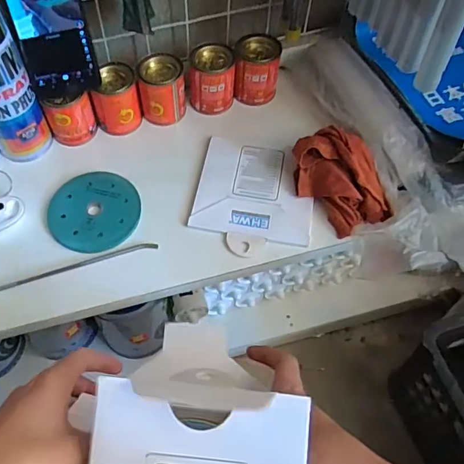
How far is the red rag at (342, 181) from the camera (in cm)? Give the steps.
Edges: (307, 136), (350, 235)
True span ≈ 11.6 cm
Span in pixels = √((350 - 307)² + (235 - 136)²) = 108 px
Focal length ≈ 460 px
Depth = focal length · true span / span in pixels = 460 · 11.6 / 108 = 49.4 cm
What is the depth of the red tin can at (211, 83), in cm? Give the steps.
Edges: (211, 42), (211, 115)
True span ≈ 9.0 cm
Span in pixels = 115 - 42 = 73 px
Depth = focal length · true span / span in pixels = 460 · 9.0 / 73 = 56.7 cm
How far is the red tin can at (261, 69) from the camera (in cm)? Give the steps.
Edges: (257, 33), (257, 105)
True span ≈ 9.1 cm
Span in pixels = 105 - 33 = 72 px
Depth = focal length · true span / span in pixels = 460 · 9.1 / 72 = 58.1 cm
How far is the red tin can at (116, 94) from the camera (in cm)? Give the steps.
Edges: (109, 62), (122, 135)
True span ≈ 9.0 cm
Span in pixels = √((122 - 109)² + (135 - 62)²) = 74 px
Depth = focal length · true span / span in pixels = 460 · 9.0 / 74 = 55.9 cm
